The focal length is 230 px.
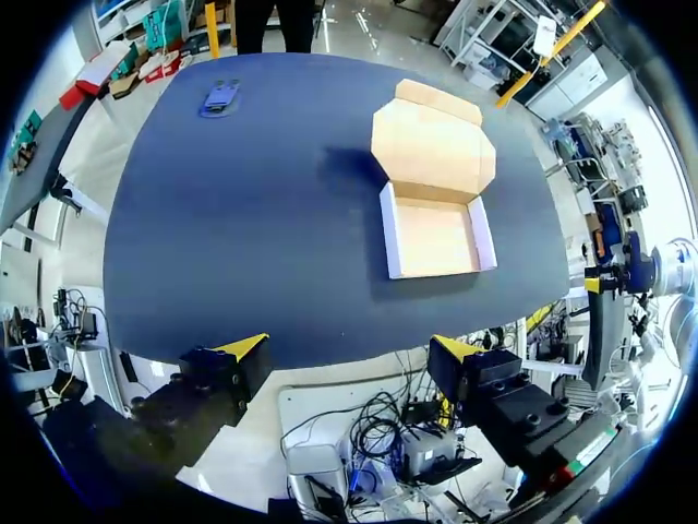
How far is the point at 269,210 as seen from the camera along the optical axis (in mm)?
317

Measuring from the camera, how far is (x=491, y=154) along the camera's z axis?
353mm

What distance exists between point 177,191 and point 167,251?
0.099m

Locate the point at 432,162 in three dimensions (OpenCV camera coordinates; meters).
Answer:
(0.130, -0.151, 0.332)

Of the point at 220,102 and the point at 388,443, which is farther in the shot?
the point at 388,443

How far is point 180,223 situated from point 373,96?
1.500 feet

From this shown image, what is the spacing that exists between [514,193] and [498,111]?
0.384 m

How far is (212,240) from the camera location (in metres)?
0.287

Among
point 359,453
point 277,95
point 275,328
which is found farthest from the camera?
point 359,453

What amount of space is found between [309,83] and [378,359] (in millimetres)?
1067

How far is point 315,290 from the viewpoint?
309mm

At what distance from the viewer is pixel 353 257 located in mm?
332

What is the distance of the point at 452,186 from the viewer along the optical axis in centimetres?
35.4

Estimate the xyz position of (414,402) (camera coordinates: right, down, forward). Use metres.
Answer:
(0.312, 0.712, 0.930)

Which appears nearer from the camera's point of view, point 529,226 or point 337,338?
point 337,338

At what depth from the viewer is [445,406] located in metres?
0.983

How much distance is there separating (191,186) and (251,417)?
106.0cm

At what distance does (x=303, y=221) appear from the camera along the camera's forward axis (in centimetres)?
32.5

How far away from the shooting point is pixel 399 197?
1.213 ft

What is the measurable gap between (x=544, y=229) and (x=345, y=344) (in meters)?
0.627

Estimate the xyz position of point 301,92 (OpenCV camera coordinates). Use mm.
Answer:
(-102, -340, 381)

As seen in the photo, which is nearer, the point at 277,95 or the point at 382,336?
the point at 382,336

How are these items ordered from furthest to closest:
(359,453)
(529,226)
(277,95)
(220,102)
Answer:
(359,453) > (529,226) > (277,95) > (220,102)
